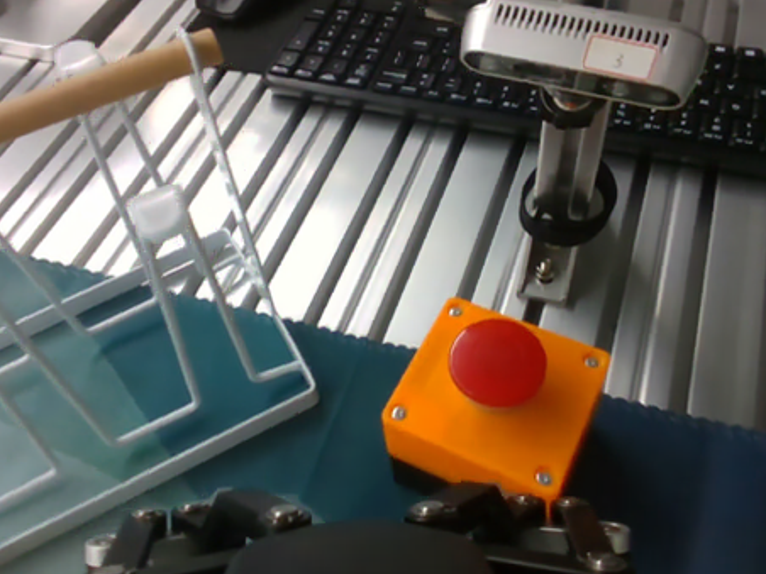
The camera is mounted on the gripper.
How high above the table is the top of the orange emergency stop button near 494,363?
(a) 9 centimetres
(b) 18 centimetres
(a) 9 centimetres
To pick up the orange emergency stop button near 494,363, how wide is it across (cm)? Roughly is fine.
4 centimetres.
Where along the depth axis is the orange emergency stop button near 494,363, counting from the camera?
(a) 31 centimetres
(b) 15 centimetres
(a) 31 centimetres
